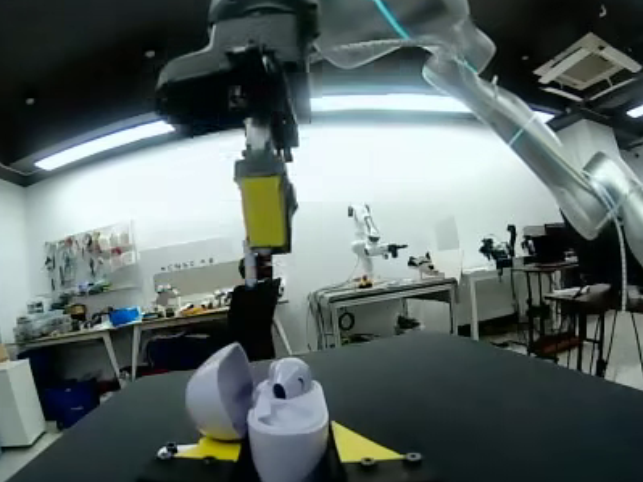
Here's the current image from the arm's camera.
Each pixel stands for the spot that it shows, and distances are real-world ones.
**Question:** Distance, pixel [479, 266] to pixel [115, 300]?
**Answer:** 3.55 metres.

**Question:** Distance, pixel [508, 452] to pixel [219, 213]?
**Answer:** 3.17 metres.

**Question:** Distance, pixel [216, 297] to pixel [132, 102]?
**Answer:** 2.15 metres.

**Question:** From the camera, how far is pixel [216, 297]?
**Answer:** 2.79 metres.

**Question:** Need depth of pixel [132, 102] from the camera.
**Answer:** 2.83 metres.

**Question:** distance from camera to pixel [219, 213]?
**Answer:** 3.14 metres.

